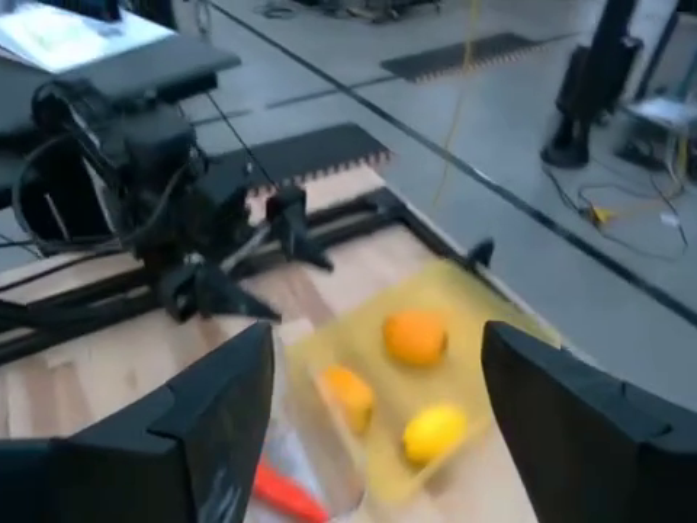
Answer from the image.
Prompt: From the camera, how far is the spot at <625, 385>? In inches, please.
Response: Roughly 3 inches from the viewpoint.

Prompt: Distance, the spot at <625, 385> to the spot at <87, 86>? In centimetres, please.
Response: That's roughly 68 centimetres.

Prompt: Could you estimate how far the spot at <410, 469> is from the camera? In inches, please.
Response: 19 inches from the camera.

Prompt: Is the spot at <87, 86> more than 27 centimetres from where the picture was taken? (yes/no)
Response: yes

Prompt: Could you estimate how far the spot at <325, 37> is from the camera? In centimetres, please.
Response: Maybe 397 centimetres.

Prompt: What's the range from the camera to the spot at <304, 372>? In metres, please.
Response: Estimated at 0.55 metres.

